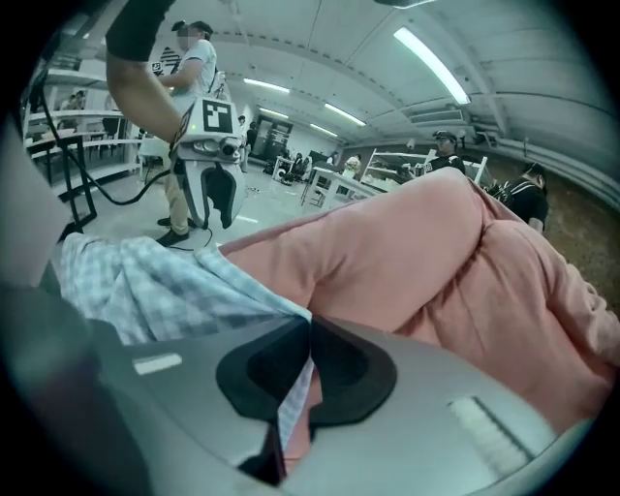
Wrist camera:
Input: the depth at pixel x=370, y=114, in mm?
Output: 3009 millimeters
Input: Does pixel x=337, y=185 appear deeper in the image than pixel x=266, y=213? Write 1 for yes and 0 for no.
Output: 0
Input: What distance is pixel x=236, y=219 from the camera at, in mm?
Output: 1544 millimeters
Input: What is the distance between the camera and pixel x=186, y=236, in mm?
Output: 1002 millimeters
